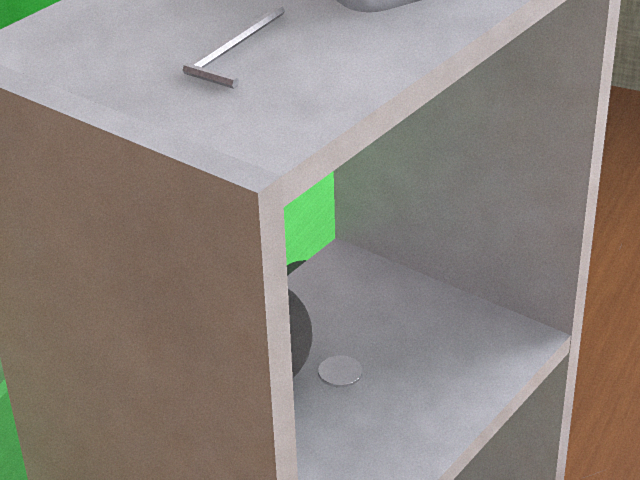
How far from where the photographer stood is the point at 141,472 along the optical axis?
52.6cm

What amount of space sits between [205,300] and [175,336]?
0.03 metres

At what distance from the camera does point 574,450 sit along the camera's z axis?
0.93 meters

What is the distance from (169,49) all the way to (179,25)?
0.02 m

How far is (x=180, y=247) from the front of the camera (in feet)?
1.42

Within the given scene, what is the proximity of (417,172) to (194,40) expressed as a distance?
0.763 ft

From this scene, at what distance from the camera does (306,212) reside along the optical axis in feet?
3.16

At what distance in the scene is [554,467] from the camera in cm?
73.2

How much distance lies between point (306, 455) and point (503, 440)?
0.597 ft

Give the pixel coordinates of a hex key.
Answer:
(225, 47)

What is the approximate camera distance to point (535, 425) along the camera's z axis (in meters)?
0.72

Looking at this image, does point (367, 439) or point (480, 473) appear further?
point (480, 473)

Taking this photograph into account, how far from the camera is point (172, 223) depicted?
42.8cm

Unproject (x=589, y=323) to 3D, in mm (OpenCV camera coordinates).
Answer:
(221, 69, 1045)

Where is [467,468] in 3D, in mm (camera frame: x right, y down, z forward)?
(91, 140, 781)

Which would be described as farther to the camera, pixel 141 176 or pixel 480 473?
pixel 480 473

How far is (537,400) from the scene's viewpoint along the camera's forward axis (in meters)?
0.71

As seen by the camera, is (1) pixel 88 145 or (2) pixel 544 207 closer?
(1) pixel 88 145
